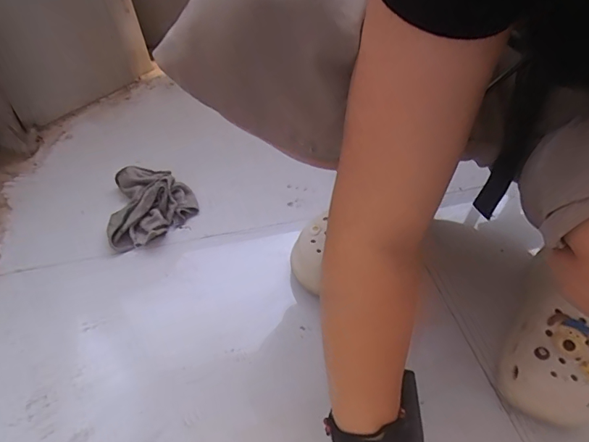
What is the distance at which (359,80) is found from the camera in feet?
0.861

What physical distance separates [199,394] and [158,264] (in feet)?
0.668

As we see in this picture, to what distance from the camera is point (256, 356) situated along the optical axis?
54.1 cm

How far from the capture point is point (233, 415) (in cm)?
49.4

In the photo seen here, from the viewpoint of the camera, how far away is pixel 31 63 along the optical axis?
2.934 ft

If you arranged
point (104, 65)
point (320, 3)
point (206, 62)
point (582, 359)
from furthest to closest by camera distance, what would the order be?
point (104, 65), point (582, 359), point (206, 62), point (320, 3)

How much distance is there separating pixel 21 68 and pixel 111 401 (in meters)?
0.809

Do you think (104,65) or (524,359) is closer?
(524,359)

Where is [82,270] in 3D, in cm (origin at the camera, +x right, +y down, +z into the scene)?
(-32.2, 7.5, 61.4)

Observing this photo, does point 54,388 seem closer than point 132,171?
Yes

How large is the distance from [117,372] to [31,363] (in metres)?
0.120

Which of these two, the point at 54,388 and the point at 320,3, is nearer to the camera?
the point at 320,3

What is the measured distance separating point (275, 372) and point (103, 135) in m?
0.612

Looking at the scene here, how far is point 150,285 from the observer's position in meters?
0.591

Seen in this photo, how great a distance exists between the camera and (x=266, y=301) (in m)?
0.600

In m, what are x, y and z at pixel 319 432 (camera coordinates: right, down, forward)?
(0.028, 0.239, 0.482)

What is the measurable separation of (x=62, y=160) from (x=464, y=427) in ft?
2.586

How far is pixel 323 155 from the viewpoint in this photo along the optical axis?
36.1 centimetres

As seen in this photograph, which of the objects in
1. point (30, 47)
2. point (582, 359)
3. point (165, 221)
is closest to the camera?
point (582, 359)

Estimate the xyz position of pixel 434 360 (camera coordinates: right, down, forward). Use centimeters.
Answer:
(16.5, 16.6, 51.9)

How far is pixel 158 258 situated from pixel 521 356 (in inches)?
19.17

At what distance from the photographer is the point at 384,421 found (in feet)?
1.077

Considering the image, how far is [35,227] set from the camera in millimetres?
680
